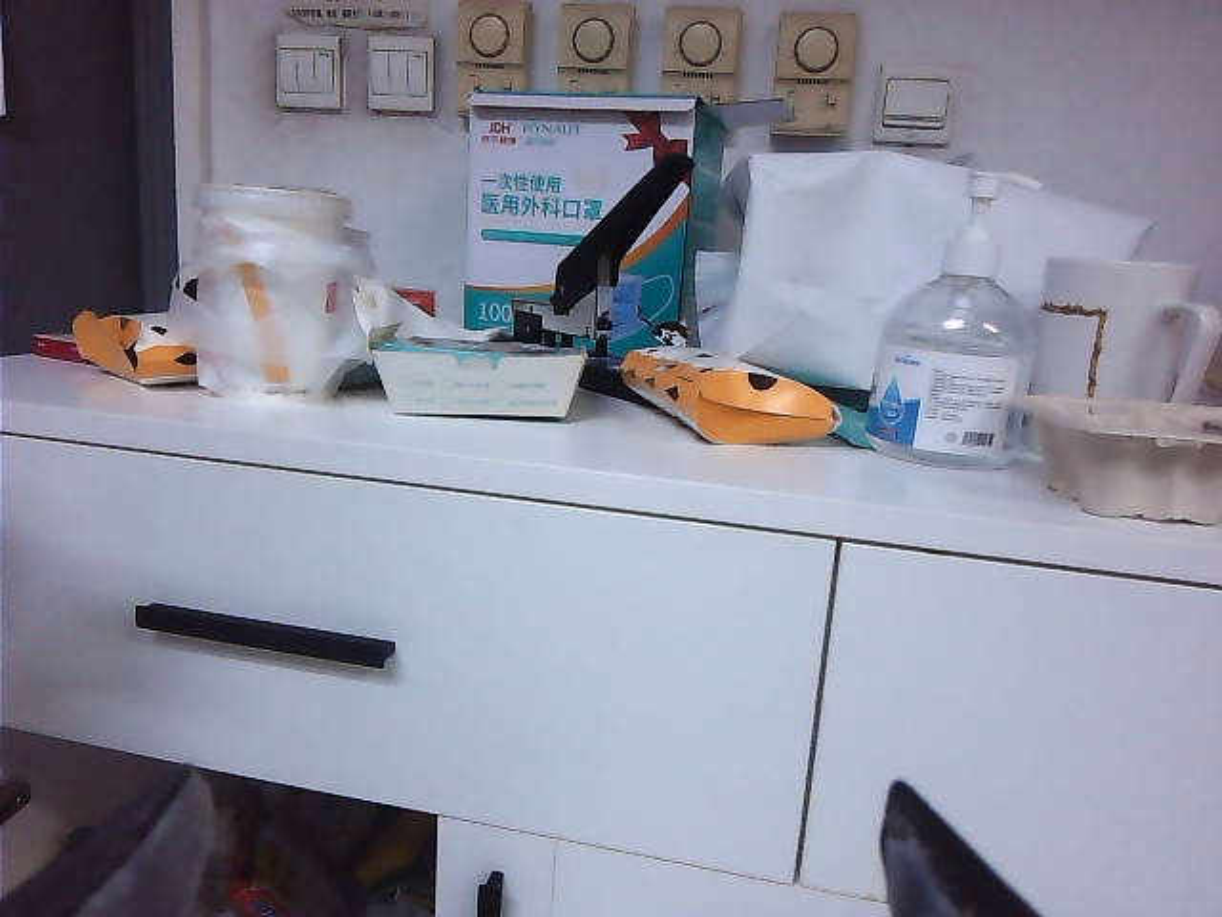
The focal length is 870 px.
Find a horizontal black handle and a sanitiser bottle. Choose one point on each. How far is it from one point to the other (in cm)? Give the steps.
Horizontal black handle: at (167, 619), depth ≈ 48.1 cm
Sanitiser bottle: at (951, 371), depth ≈ 47.4 cm
Gap in the image plane ≈ 45.1 cm
Depth gap = 48.1 − 47.4 = 0.7 cm
Distance = √(gap in the image plane² + depth gap²) = √(45.1² + 0.7²) = 45.1 cm
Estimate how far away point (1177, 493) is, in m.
0.400
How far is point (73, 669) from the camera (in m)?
0.518
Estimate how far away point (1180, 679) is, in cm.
39.0
